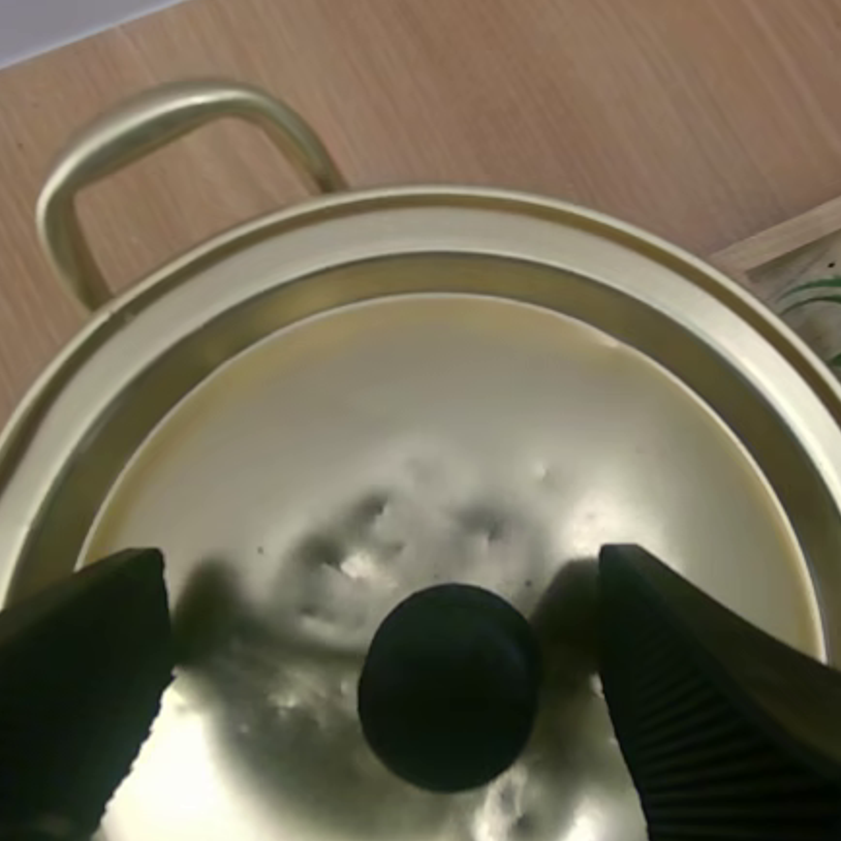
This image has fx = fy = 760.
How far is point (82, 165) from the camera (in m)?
0.12
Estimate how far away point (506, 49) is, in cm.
23.5
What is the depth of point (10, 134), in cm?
21.8
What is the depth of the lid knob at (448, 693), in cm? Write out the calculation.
Actual span ≈ 2.9 cm
Edge pixels: (429, 788), (470, 585)
Span in pixels = √((470 - 429)² + (788 - 585)²) = 207 px
Depth = focal length · actual span / span in pixels = 760 · 2.9 / 207 = 10.6 cm
